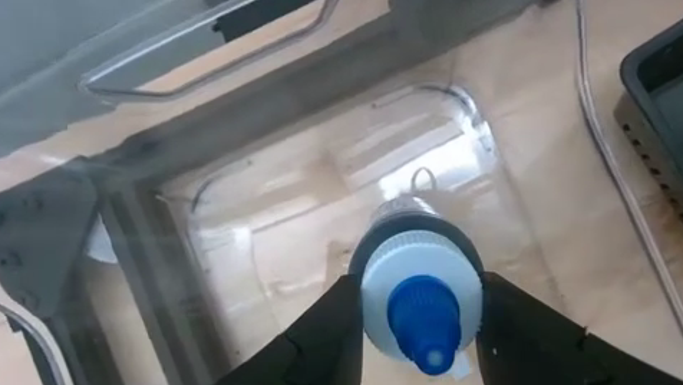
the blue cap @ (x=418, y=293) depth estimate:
0.086m
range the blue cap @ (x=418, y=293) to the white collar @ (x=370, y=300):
0.012m
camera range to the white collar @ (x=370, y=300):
0.094m
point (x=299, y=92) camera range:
0.198m
